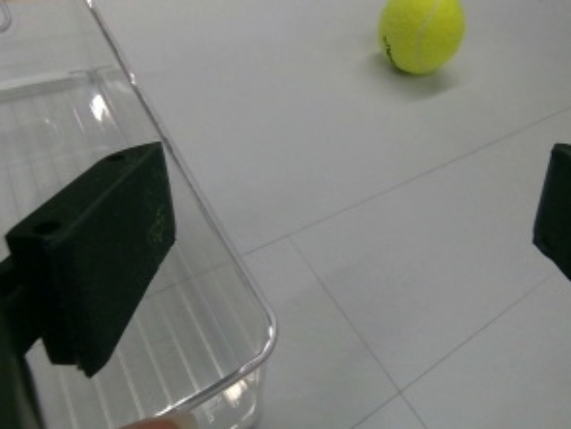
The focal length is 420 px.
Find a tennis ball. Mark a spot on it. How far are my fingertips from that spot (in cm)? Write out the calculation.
Where the fingertips would meet: pixel (346, 181), depth ≈ 10.8 cm
Tennis ball: pixel (420, 18), depth ≈ 29.8 cm
Forward = object depth - fingertip depth = 29.8 - 10.8 = 19.0 cm
Right of the fingertips ≈ 6.1 cm
Down from the fingertips ≈ -12.4 cm
Total distance = √(forward² + right² + down²) = √(19.0² + 6.1² + (-12.4)²) = 23.5 cm
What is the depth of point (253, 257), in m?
0.207
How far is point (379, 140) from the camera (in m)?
0.281
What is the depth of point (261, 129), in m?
0.270
